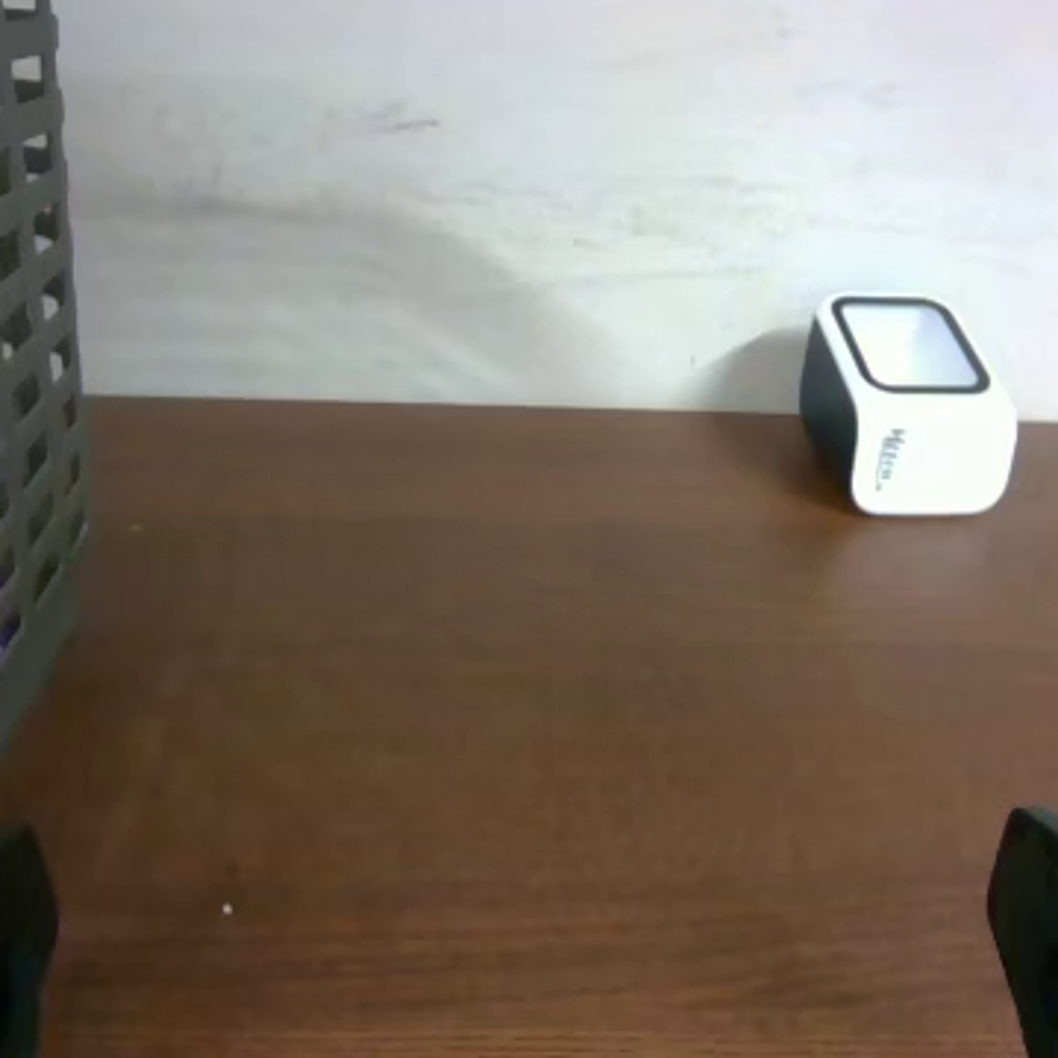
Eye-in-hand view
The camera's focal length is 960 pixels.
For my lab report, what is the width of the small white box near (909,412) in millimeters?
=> around 118 millimeters
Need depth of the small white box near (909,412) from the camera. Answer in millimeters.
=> around 497 millimeters
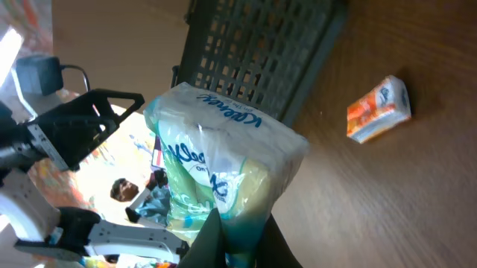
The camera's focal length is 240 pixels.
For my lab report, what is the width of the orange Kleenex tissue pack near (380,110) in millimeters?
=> around 51 millimeters
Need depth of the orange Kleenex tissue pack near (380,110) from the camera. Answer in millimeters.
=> around 275 millimeters
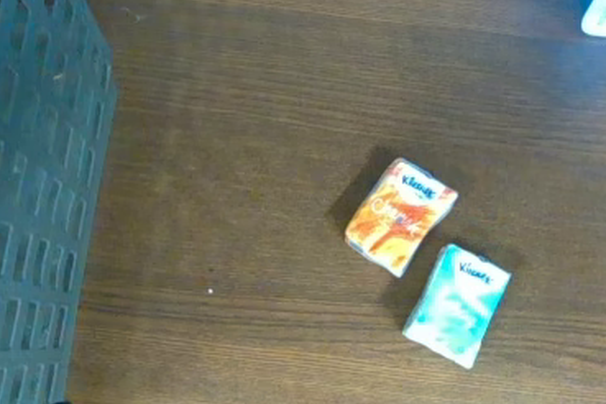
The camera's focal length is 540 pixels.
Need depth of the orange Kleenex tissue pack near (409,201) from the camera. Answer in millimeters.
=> around 399 millimeters
